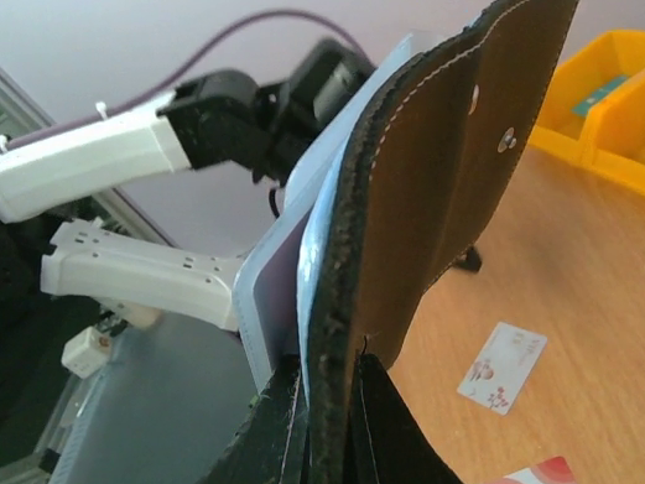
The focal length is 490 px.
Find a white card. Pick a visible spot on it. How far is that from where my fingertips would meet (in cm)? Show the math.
Where the fingertips would meet: at (329, 379), depth ≈ 9.5 cm
White card: at (495, 378), depth ≈ 45.1 cm
Forward = object depth - fingertip depth = 45.1 - 9.5 = 35.6 cm
Right of the fingertips ≈ 15.8 cm
Down from the fingertips ≈ 12.6 cm
Total distance = sqrt(forward^2 + right^2 + down^2) = sqrt(35.6^2 + 15.8^2 + 12.6^2) = 40.9 cm
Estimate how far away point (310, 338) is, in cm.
6.9
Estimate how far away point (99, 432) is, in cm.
72.4
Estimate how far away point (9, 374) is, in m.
3.179
